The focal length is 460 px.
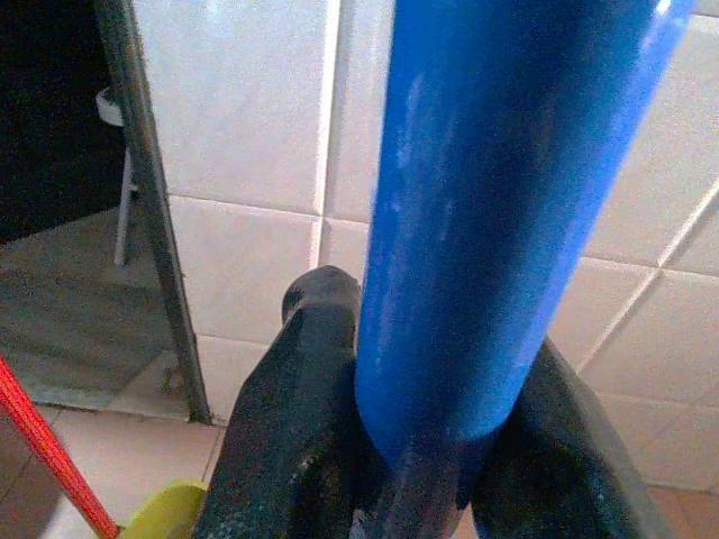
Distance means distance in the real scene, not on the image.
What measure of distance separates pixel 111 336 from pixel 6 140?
1.505 ft

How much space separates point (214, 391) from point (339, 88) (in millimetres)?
578

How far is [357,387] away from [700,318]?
59.5 cm

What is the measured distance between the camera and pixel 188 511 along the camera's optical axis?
0.665 m

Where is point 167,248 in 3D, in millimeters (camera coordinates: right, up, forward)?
(-225, 20, 526)

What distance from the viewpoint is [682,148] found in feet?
1.215

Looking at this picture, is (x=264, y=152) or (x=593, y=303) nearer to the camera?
(x=264, y=152)

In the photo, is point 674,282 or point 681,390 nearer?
point 674,282

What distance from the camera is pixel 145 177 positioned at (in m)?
0.456

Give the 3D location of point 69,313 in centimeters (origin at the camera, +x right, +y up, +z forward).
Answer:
(-60.7, -10.0, 93.5)

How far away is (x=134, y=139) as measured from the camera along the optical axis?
42.4 centimetres

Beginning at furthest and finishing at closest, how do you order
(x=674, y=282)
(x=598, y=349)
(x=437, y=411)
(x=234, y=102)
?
(x=598, y=349)
(x=674, y=282)
(x=234, y=102)
(x=437, y=411)

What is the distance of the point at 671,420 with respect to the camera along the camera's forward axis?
0.680 metres

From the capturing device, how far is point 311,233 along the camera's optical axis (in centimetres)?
47.6

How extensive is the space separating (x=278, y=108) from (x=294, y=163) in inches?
2.12

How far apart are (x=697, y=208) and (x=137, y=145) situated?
1.703 feet

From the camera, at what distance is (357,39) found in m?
0.335

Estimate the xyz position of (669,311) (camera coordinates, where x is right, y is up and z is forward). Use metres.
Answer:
(0.345, -0.052, 0.509)

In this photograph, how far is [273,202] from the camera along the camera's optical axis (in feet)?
1.487

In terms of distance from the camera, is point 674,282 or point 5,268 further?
point 5,268

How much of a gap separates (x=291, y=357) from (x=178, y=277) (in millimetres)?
542

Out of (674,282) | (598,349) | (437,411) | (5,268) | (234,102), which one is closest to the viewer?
(437,411)

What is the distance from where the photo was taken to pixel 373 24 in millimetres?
327
